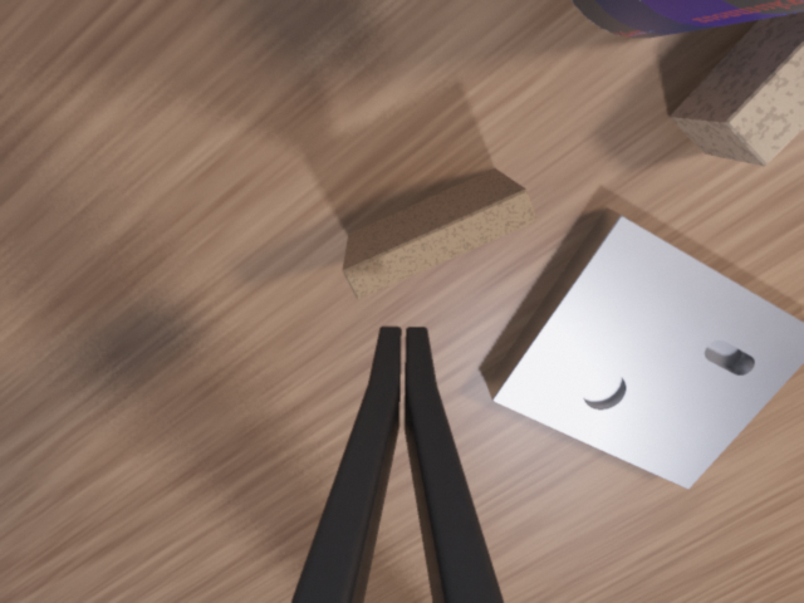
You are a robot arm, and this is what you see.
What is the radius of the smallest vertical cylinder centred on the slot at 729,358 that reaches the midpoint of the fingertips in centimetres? 15.5
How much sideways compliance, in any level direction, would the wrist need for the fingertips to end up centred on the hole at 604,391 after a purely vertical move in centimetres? 11.1
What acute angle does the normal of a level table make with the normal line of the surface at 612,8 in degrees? 90
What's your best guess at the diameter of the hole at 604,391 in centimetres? 2.0
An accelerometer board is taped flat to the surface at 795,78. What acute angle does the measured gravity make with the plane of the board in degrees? 90
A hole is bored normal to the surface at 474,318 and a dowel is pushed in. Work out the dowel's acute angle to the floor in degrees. 90
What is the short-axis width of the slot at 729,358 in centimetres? 1.1
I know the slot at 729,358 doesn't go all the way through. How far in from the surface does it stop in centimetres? 0.9
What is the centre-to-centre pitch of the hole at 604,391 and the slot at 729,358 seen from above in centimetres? 5.7
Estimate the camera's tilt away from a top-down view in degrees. 23
